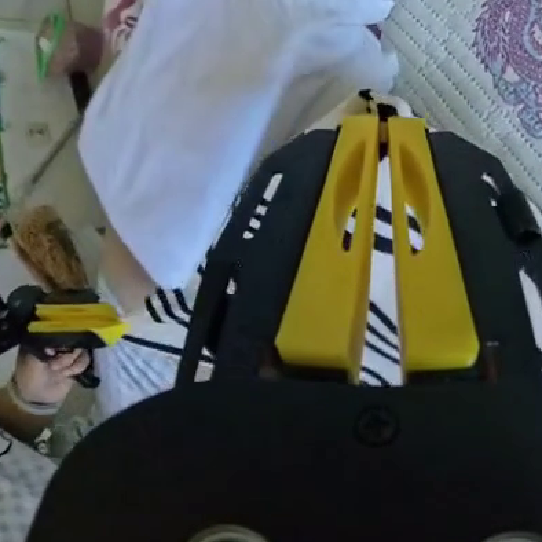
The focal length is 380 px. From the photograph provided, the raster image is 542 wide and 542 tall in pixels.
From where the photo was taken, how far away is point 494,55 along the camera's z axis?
14.3 cm

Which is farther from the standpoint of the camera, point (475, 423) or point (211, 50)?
point (211, 50)

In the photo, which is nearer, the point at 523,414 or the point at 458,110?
the point at 523,414

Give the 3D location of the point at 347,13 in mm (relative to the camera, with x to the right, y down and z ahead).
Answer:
(38, -144, 181)

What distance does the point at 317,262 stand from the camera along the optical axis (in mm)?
78

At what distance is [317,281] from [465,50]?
159mm

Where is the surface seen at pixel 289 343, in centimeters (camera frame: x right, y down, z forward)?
(0.3, 1.3, 7.1)

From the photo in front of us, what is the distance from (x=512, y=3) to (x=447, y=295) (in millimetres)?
164

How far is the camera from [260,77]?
0.214m

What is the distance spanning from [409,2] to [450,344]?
7.54 inches

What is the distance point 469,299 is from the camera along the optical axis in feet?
0.217

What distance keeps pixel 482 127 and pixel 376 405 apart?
0.538ft

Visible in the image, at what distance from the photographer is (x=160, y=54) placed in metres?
0.227

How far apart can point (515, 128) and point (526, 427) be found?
0.521 feet

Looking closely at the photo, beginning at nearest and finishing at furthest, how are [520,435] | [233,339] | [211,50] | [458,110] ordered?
[520,435]
[233,339]
[458,110]
[211,50]

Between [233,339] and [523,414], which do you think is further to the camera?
[233,339]

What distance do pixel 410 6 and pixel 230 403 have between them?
207mm

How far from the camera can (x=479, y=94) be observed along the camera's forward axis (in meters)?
0.156

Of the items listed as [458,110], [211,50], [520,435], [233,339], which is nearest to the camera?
[520,435]

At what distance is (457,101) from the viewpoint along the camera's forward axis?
0.165 meters

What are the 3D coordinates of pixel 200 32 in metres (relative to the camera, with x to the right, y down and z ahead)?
(-0.054, -0.145, 0.216)

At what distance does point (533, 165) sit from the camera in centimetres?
15.0

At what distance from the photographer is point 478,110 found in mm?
159
